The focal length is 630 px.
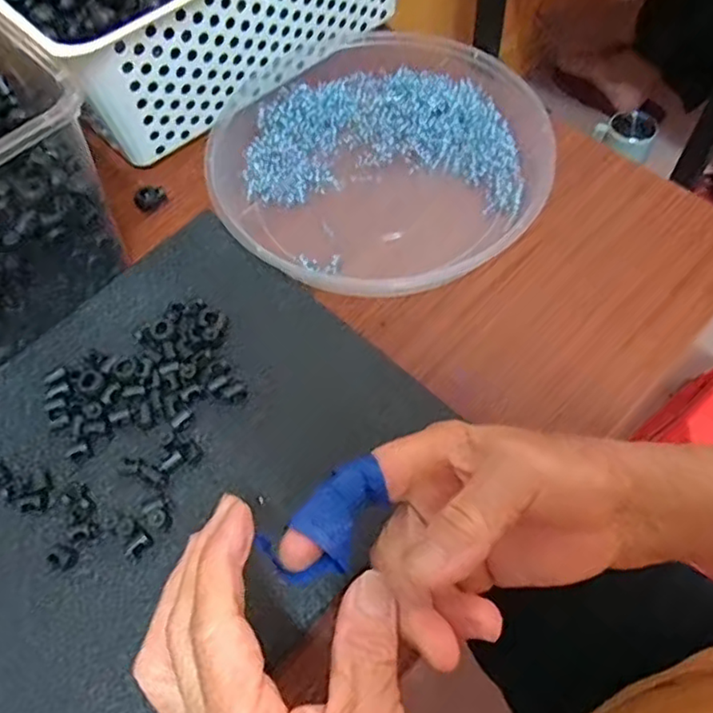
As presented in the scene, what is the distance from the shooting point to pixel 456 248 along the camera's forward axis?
42.8 centimetres

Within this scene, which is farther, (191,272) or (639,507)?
(191,272)

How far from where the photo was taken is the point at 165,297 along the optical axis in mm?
408

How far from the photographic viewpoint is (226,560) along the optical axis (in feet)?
0.704

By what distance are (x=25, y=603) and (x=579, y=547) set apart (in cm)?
27.4

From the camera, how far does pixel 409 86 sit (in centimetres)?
48.3

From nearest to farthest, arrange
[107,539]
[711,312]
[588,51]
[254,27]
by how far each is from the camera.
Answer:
[107,539] < [711,312] < [254,27] < [588,51]

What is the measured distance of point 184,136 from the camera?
47.6 cm

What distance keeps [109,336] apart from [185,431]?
0.285ft

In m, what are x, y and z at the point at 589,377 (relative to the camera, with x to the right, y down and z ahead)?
(0.147, 0.013, 0.396)

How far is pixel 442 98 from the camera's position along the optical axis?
47.3cm

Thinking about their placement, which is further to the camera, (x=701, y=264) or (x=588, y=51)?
(x=588, y=51)

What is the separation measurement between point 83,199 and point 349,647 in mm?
287

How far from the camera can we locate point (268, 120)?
482mm

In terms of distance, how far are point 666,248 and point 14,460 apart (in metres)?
0.431

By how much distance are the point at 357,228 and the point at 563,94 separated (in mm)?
1006

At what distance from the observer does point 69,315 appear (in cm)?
41.4

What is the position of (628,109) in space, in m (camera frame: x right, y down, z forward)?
(0.514, -0.467, 1.182)

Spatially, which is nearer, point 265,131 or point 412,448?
point 412,448

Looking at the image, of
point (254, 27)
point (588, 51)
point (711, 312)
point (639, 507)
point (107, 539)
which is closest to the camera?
point (639, 507)

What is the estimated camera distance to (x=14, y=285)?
362 mm

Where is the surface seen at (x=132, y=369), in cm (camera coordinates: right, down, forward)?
(-13.5, 0.8, 37.8)

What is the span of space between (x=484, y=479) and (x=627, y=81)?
1146mm
